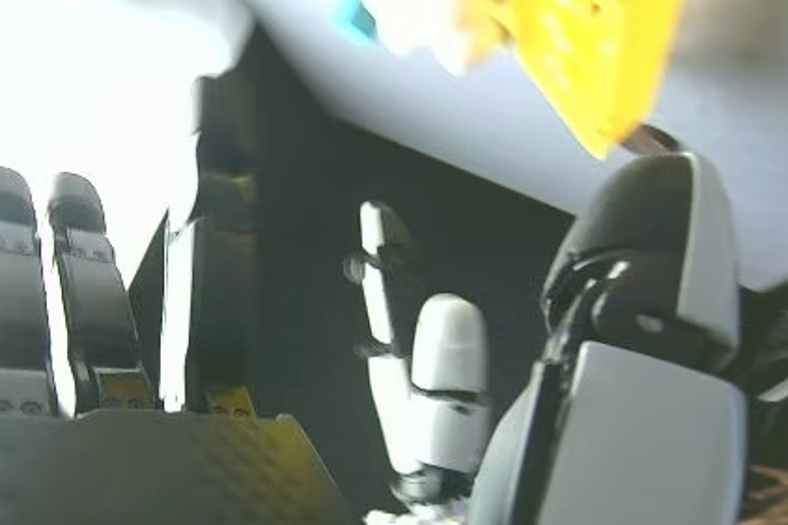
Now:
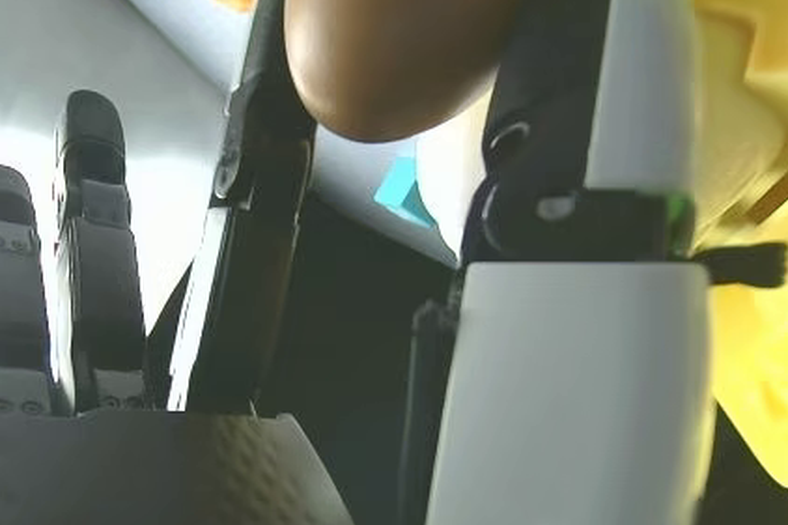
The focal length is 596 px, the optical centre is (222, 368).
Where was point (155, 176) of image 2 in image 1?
[179, 40]
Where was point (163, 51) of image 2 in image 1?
out of view
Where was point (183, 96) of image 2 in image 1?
out of view
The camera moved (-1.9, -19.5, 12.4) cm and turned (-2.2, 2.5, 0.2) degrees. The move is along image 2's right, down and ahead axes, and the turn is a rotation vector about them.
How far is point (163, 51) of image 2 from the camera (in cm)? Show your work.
Match in image 1: out of view, so can't triangulate
Depth ≈ 36.2 cm
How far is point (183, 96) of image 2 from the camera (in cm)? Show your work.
Match in image 1: out of view, so can't triangulate
Depth ≈ 39.3 cm
